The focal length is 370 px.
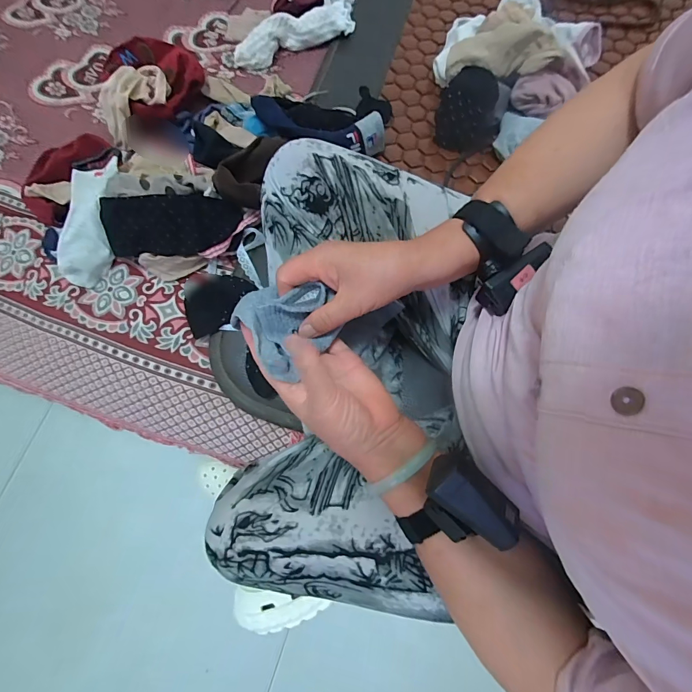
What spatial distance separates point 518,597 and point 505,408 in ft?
0.430

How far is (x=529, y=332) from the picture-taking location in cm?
26.1

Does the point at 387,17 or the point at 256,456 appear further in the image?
the point at 387,17

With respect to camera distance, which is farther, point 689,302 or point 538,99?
point 538,99

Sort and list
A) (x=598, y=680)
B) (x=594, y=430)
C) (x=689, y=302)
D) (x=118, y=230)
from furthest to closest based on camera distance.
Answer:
(x=118, y=230) → (x=598, y=680) → (x=594, y=430) → (x=689, y=302)

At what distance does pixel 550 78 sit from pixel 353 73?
30.2 centimetres

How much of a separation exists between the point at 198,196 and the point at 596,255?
46.4cm

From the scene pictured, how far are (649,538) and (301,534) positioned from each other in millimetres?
269

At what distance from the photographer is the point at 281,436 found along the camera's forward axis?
47.6 cm

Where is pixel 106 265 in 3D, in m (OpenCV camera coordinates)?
(-0.345, -0.116, 0.535)

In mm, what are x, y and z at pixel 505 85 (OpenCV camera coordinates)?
(228, -373, 533)

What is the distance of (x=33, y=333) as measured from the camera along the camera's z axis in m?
0.518

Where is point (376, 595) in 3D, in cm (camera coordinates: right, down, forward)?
(2.7, 21.8, 32.4)

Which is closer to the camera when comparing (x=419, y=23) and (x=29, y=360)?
(x=29, y=360)

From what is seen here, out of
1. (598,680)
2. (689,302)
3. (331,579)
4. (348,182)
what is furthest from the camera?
(348,182)

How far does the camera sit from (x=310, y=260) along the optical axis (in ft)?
1.024

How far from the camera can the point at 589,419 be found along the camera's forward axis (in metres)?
0.173

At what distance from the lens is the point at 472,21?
57.1 cm

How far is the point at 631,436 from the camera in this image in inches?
6.25

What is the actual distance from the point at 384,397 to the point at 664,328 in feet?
0.670

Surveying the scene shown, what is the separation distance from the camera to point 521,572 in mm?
264

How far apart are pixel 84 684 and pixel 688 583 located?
125.5 centimetres

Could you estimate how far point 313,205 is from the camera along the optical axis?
1.295ft
